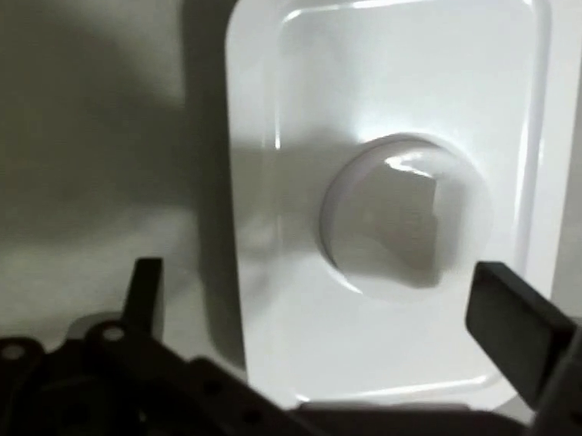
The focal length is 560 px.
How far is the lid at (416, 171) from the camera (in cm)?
20.4
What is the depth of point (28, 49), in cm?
18.7
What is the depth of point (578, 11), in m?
0.181
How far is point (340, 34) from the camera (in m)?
0.183
